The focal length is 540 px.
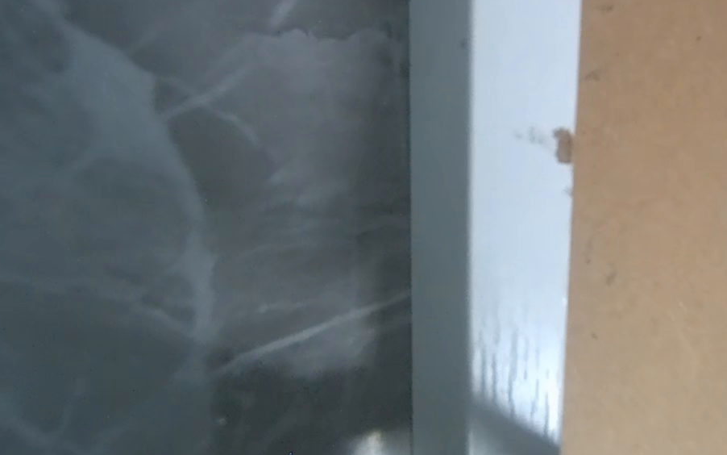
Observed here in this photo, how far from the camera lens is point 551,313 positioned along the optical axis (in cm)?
8.2

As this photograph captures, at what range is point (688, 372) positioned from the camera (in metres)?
0.115

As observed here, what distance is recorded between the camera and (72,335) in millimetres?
94

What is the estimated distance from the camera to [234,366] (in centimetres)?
10.1

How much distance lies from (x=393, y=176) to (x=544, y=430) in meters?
0.049

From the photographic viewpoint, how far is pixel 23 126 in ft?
0.283

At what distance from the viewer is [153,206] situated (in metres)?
0.092

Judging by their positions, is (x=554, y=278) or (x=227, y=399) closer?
(x=554, y=278)

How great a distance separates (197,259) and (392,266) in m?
0.033

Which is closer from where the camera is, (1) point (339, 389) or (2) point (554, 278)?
(2) point (554, 278)

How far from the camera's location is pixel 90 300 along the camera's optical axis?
0.306 ft

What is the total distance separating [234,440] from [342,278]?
0.104 ft

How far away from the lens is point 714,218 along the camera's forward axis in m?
0.108

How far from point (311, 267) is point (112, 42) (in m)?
0.044

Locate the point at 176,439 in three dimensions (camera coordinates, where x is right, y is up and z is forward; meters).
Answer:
(-0.030, -0.033, 0.101)

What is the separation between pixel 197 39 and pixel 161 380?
0.052m

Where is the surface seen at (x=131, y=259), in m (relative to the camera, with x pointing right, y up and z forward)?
(-0.034, -0.004, 0.093)

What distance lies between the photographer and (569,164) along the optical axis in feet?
0.260

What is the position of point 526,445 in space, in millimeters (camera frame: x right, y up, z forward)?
(27, -33, 85)
